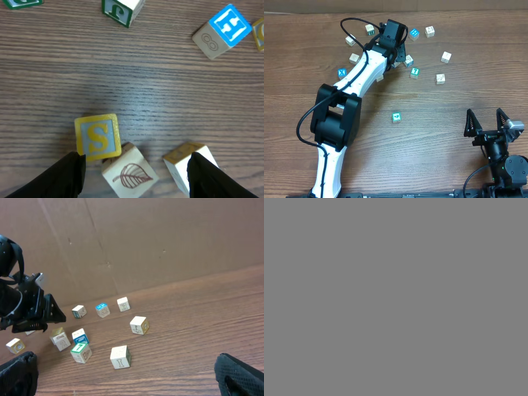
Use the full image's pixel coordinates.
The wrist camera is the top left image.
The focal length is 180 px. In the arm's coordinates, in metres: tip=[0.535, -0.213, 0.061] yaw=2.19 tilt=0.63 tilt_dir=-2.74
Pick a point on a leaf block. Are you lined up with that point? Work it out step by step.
Leaf block: pixel (129, 175)
Spot straight below the gripper: (122, 154)
Offset right in the image: about 0.005 m
Offset up in the image: about -0.013 m
Image right, in the arm's axes = (cos(yaw), sin(yaw)) = (cos(2.19), sin(2.19)) = (-0.580, 0.814)
Image up, in the arm's axes = (-sin(yaw), cos(yaw)) = (-0.814, -0.580)
Move = offset right * image right + offset up * image up = 0.005 * (-0.580, 0.814) + (-0.013) * (-0.814, -0.580) = (0.008, 0.012) m
Target = tip + move = (0.535, -0.213) + (0.008, 0.012) = (0.543, -0.201) m
Distance to move = sqrt(0.008^2 + 0.012^2) = 0.014 m
Lined up (within 0.02 m)? 0.014 < 0.02, so yes
